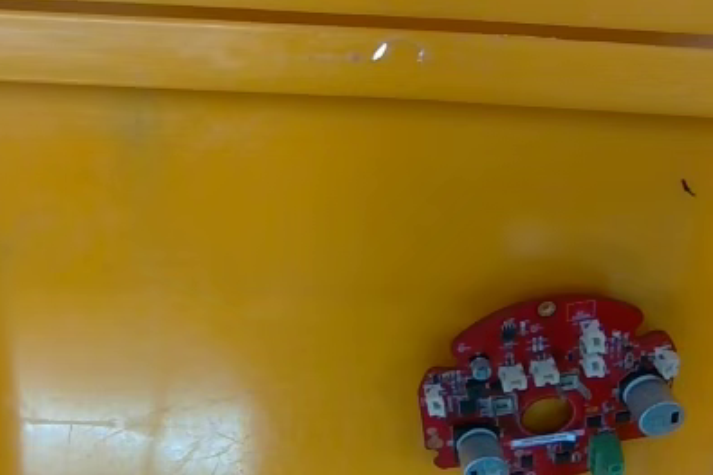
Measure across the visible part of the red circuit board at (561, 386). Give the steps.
Physical size ≈ 9.0 cm
Edges: (421, 415), (676, 364)
Apparent size = √((676 - 421)² + (415 - 364)²) = 260 px
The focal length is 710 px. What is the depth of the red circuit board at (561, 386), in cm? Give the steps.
Depth = focal length · physical size / apparent size = 710 · 9.0 / 260 = 24.6 cm
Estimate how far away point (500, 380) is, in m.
0.245
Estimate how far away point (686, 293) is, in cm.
25.1
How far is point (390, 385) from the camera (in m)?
0.264
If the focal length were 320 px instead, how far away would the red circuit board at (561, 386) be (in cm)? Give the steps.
Depth = focal length · physical size / apparent size = 320 · 9.0 / 260 = 11.1 cm
